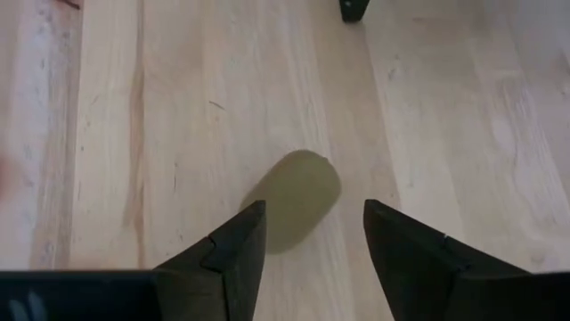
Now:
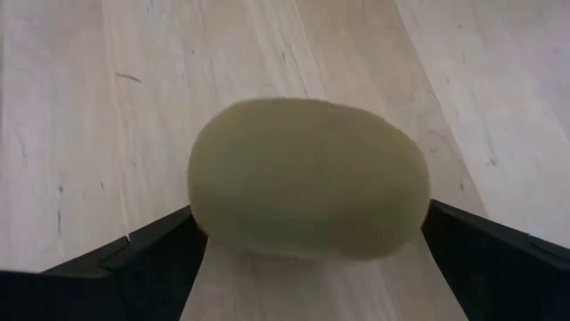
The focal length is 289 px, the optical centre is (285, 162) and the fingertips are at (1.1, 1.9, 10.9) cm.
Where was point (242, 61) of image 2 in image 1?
[284, 108]
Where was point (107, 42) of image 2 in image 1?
[205, 80]
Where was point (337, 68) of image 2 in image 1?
[337, 120]
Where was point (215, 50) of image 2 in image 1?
[268, 97]
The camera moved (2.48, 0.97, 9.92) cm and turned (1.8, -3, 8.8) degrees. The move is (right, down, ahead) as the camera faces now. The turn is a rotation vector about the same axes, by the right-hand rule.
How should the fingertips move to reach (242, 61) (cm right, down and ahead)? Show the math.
Same point in image 1: (284, 108)
Lens distortion: small
Corrected for the turn = (284, 108) rotated by (-1.8, 3, -8.8) degrees = (292, 117)
Shift in y = 117 - 61 = 56 px
Pixels from centre = 117 - 162 = -45 px
Depth = (focal length * move down - pixels from centre * move ahead) / shift = (289 * 0.97 - (-45) * 9.92) / 56 = (280.33 - (-446.4)) / 56 = 726.73 / 56 = 13.0 cm
Right of the camera = (x - centre x) * depth / focal length = (242 - 285) * 13.0 / 289 = -1.9 cm
Down from the camera = (y - centre y) * depth / focal length = (61 - 162) * 13.0 / 289 = -4.5 cm
Offset = (right, down, depth) - fingertips = (-1.9, -4.5, 13.0) - (1.1, 1.9, 10.9) = (-3.0, -6.4, 2.1) cm
Between the fingers? no
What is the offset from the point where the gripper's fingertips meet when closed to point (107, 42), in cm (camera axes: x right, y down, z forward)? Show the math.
Same point in image 1: (205, 80)
Lens distortion: small
Corrected for the turn = (205, 80) rotated by (-1.8, 3, -8.8) degrees = (211, 102)
Shift in x = 211 - 107 = 104 px
Pixels from centre = 211 - 285 = -74 px
Depth = (focal length * move right - pixels from centre * move ahead) / shift = (289 * 2.48 - (-74) * 9.92) / 104 = (716.72 - (-734.08)) / 104 = 1450.8 / 104 = 13.9 cm
Right of the camera = (x - centre x) * depth / focal length = (107 - 285) * 13.9 / 289 = -8.6 cm
Down from the camera = (y - centre y) * depth / focal length = (42 - 162) * 13.9 / 289 = -5.8 cm
Offset = (right, down, depth) - fingertips = (-8.6, -5.8, 13.9) - (1.1, 1.9, 10.9) = (-9.7, -7.7, 3.0) cm
Between the fingers? no
